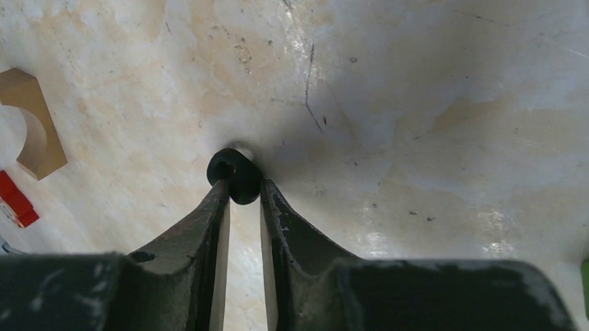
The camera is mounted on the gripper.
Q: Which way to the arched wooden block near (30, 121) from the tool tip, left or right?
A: Left, as far as I can tell.
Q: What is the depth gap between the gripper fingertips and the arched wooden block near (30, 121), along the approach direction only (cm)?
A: Close to 9.0 centimetres.
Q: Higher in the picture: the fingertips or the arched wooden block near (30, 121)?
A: In the picture, the arched wooden block near (30, 121) appears higher than the fingertips.
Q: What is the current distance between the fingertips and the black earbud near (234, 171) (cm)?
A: Roughly 0.8 centimetres.
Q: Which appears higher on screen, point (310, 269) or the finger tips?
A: In the picture, the finger tips appear higher than point (310, 269).
